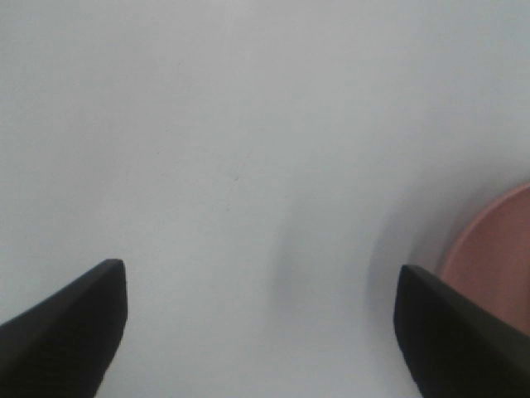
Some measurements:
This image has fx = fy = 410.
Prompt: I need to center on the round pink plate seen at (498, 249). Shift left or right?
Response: Right

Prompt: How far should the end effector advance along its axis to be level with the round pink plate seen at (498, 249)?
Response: 132 mm

